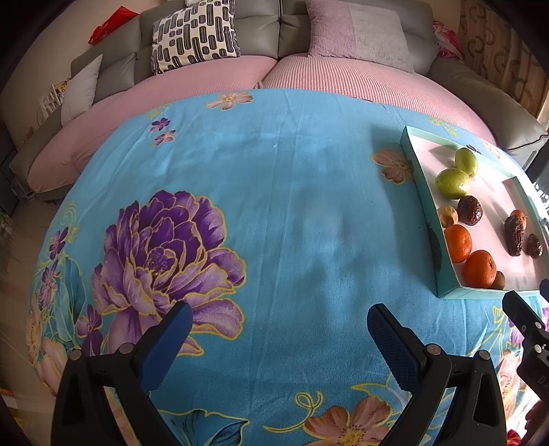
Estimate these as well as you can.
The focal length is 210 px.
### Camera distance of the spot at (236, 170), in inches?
around 8.9 inches

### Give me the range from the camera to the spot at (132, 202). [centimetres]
around 20.8 centimetres

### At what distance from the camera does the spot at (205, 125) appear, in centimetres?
around 28.0 centimetres

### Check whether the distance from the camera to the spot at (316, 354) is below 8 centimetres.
no

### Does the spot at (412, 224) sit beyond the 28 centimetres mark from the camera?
no

